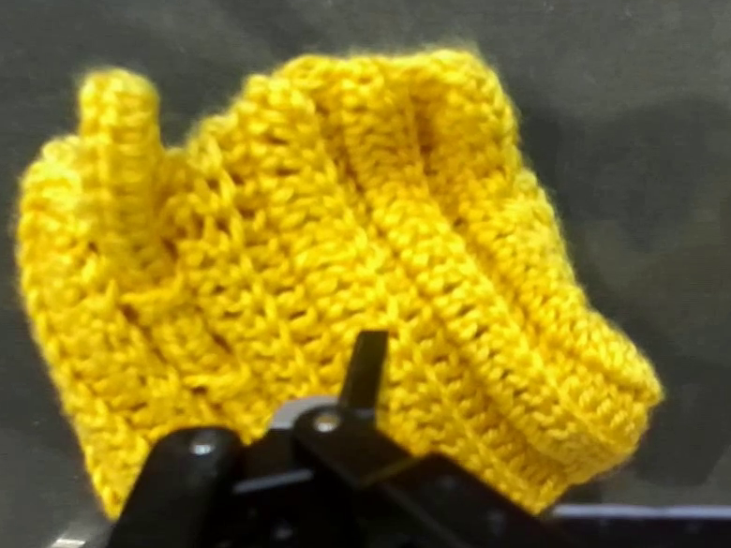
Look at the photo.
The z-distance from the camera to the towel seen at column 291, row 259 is 17.4 cm.
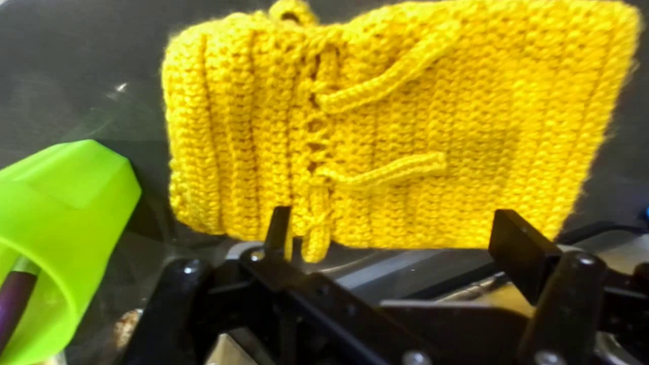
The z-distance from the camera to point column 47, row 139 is 24.3 cm.
